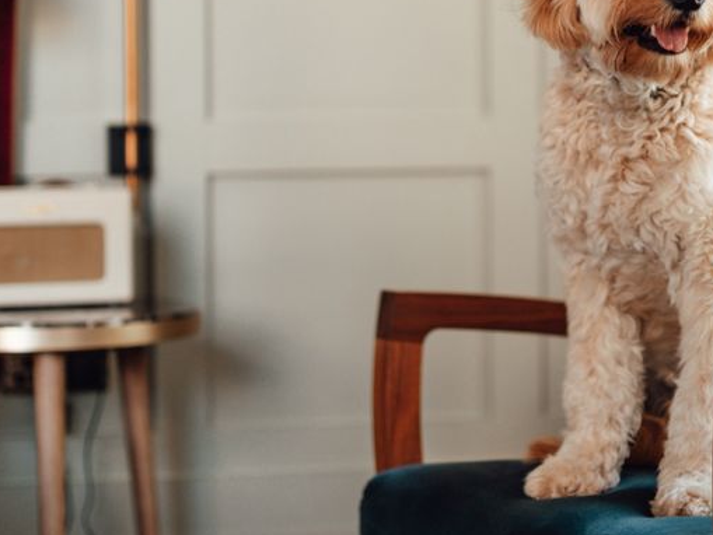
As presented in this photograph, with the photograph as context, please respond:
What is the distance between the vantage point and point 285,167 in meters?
2.90

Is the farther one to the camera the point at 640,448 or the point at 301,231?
the point at 301,231

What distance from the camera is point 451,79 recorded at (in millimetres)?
2935

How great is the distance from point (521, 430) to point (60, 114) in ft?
3.68

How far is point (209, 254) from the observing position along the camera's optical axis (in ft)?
9.48

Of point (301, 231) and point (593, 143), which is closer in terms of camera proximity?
point (593, 143)

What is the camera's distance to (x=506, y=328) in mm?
2135

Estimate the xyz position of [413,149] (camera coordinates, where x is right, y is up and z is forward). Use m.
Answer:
(0.12, 0.24, 2.92)

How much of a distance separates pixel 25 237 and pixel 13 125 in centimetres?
37

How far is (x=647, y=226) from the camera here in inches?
70.4

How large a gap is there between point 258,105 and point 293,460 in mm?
710

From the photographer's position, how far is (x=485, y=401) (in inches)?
117

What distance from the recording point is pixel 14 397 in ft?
9.38

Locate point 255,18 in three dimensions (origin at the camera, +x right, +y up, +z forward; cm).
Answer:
(-20, 49, 288)

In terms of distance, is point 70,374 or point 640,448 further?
point 70,374

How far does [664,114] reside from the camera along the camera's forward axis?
178 cm

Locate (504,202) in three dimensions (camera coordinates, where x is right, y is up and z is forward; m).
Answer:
(0.30, 0.13, 2.95)

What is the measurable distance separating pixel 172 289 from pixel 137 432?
0.38 metres

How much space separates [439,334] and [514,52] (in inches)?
23.3

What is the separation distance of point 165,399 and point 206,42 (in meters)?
0.71

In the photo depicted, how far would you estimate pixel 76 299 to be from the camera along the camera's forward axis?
2548 millimetres
